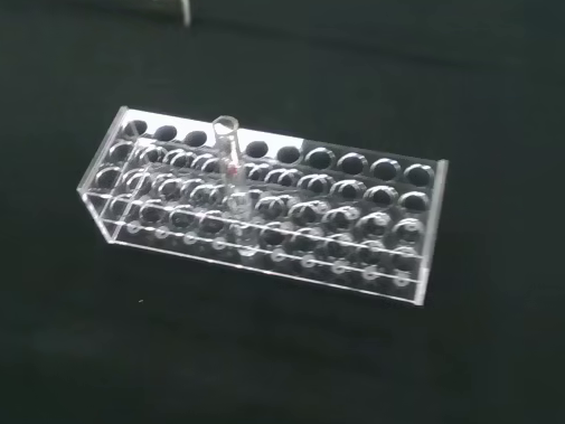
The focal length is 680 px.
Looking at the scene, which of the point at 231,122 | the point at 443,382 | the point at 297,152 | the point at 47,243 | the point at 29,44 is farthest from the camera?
the point at 29,44

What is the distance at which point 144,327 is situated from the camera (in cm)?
50.3

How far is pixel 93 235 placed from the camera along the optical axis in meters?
0.550

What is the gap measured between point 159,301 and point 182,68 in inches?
9.43

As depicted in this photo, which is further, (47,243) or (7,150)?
(7,150)

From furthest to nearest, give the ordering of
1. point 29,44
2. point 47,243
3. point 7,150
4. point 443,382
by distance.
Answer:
point 29,44
point 7,150
point 47,243
point 443,382

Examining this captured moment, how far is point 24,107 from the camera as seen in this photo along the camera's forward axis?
2.064ft

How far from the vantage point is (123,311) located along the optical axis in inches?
20.11

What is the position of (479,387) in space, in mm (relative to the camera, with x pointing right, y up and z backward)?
(133, -119, -460)

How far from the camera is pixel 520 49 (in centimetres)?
62.8

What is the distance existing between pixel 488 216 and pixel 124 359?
0.964 feet

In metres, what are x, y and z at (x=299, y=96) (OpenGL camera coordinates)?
(0.015, 0.104, -0.616)

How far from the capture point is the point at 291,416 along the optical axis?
45.9cm

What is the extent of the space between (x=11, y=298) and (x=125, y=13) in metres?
0.314

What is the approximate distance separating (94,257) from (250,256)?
0.396ft

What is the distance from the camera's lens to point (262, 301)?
19.96 inches

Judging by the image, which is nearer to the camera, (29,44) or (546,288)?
(546,288)

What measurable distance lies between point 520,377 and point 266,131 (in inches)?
11.30

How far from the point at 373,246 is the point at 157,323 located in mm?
166

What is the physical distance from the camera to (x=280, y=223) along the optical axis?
49.8 cm

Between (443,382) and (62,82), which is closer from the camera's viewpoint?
(443,382)

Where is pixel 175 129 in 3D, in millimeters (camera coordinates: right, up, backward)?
(-82, 63, -523)

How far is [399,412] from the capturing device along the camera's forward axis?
1.493 feet
